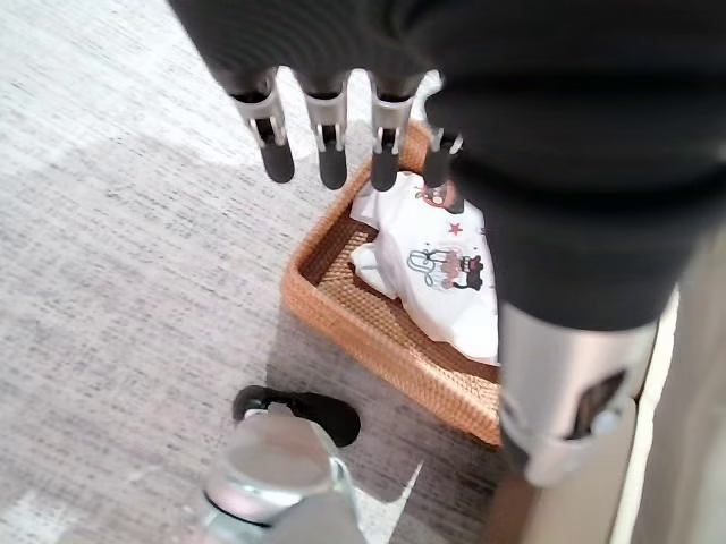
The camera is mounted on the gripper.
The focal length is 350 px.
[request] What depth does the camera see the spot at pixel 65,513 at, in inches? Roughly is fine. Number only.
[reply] 18
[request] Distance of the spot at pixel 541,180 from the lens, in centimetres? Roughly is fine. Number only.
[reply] 8
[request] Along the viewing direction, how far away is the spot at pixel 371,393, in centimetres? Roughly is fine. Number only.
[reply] 60
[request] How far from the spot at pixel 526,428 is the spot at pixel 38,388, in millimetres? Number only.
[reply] 642
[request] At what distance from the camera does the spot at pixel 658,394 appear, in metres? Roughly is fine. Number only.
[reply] 0.44
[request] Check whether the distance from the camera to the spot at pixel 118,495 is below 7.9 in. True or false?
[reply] false
